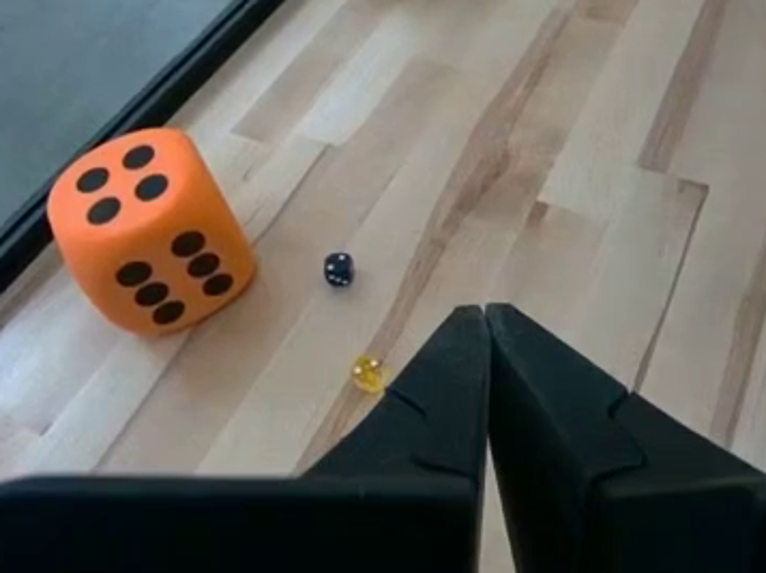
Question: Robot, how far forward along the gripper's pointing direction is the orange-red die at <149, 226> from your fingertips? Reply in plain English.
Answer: The approach-axis offset between the TCP and the orange-red die at <149, 226> is 21.0 centimeters.

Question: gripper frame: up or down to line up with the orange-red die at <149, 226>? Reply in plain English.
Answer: For pointing at the orange-red die at <149, 226>, the required vertical shift in the tool frame is down.

